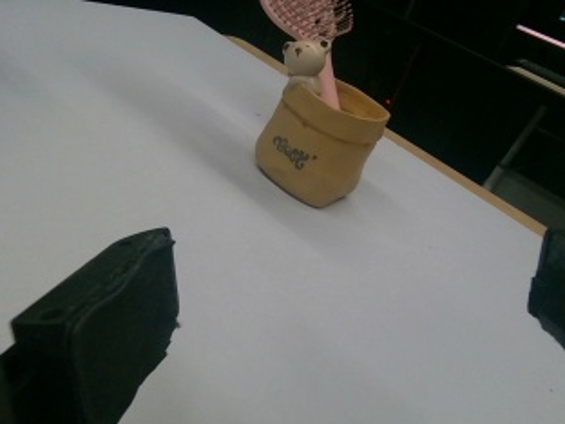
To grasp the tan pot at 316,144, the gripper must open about 0.07 meters.
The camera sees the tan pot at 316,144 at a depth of 0.27 meters.
